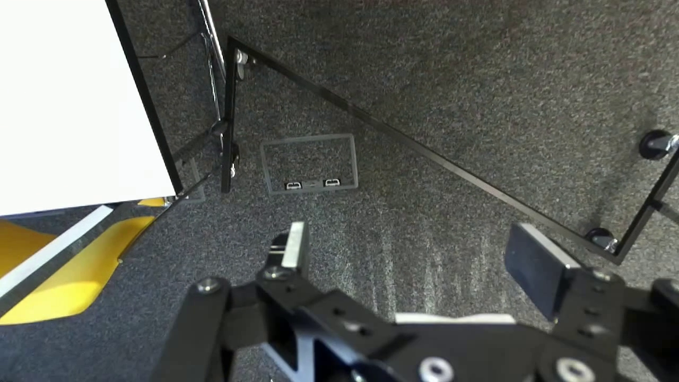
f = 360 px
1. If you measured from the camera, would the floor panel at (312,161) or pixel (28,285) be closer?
Looking at the floor panel at (312,161) and pixel (28,285), what sits nearer the lens is pixel (28,285).
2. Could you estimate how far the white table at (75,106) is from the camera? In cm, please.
The depth at the white table at (75,106) is 52.0 centimeters.
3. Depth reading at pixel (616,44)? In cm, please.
Along the camera's viewing axis, pixel (616,44) is 111.9 centimeters out.
